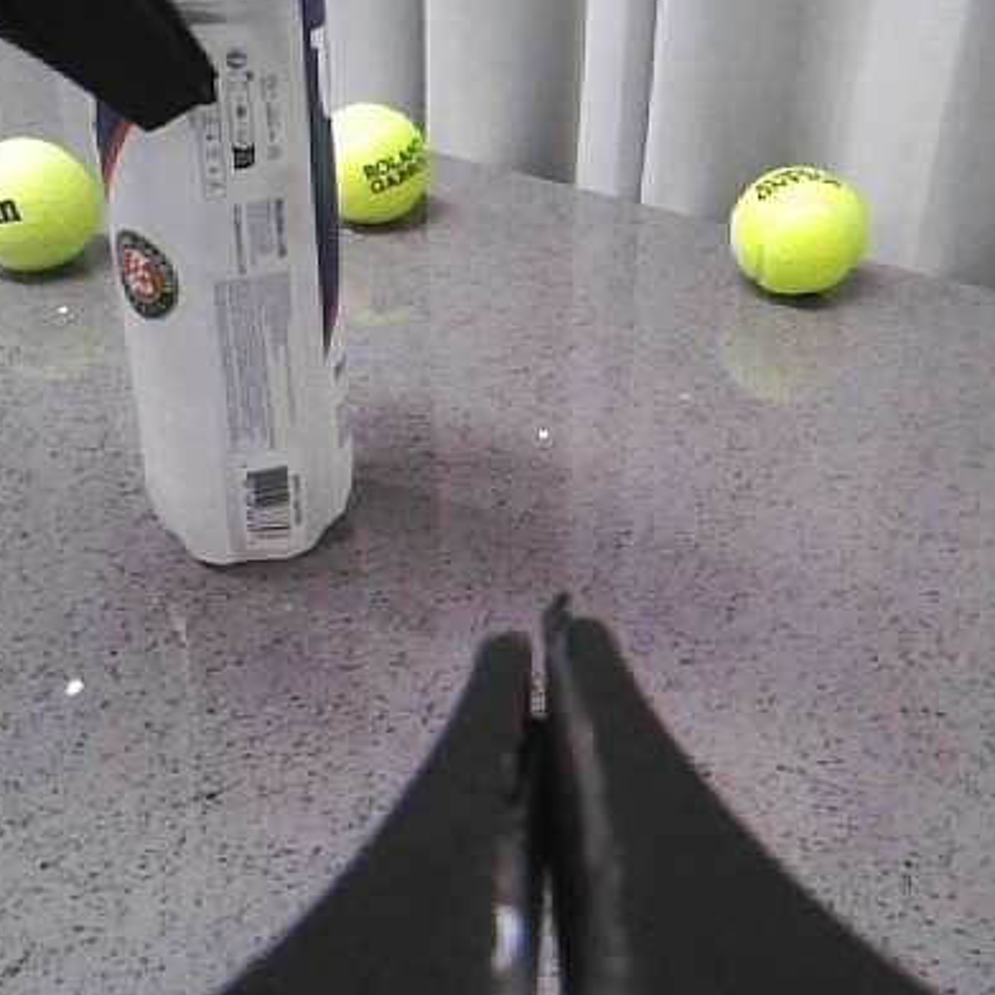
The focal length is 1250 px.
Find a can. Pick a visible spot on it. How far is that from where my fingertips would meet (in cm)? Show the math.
Where the fingertips would meet: pixel (555, 721), depth ≈ 11.7 cm
Can: pixel (222, 204), depth ≈ 37.5 cm
Forward = object depth - fingertip depth = 37.5 - 11.7 = 25.8 cm
Right of the fingertips ≈ -9.3 cm
Down from the fingertips ≈ -8.4 cm
Total distance = √(forward² + right² + down²) = √(25.8² + (-9.3)² + (-8.4)²) = 28.7 cm
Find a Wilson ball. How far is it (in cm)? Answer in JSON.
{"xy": [26, 202], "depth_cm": 62.3}
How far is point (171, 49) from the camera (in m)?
0.32
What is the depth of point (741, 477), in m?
0.51
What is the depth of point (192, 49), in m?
0.33
